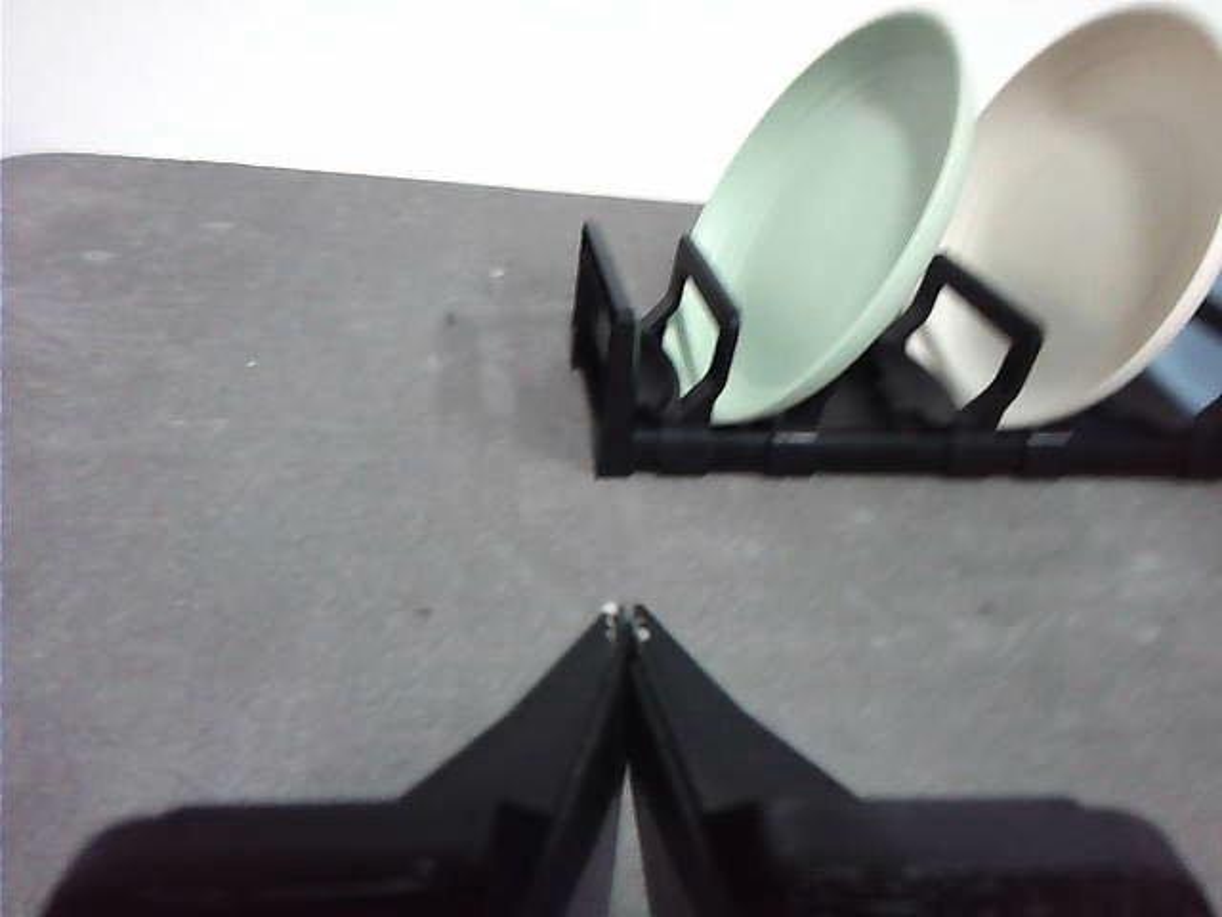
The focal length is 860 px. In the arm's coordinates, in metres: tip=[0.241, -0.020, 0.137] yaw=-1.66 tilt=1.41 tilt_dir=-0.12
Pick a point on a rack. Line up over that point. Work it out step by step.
Rack: pixel (764, 430)
Spot straight below the gripper: below the picture
Error right in the picture ≈ 0.078 m
Error up in the picture ≈ 0.263 m
Picture right, in the arm's axes = (cos(yaw), sin(yaw)) = (cos(-1.66), sin(-1.66)) = (-0.089, -0.996)
Picture up, in the arm's axes = (-sin(yaw), cos(yaw)) = (0.996, -0.089)
Move = error right × picture right + error up × picture up = 0.078 × (-0.089, -0.996) + 0.263 × (0.996, -0.089) = (0.255, -0.101) m
Goal = tip + move = (0.241, -0.020) + (0.255, -0.101) = (0.496, -0.121) m
Distance to move = √(0.255² + (-0.101)²) = 0.274 m
Lined up before the move (within 0.02 m)? 0.274 ≥ 0.02, so no
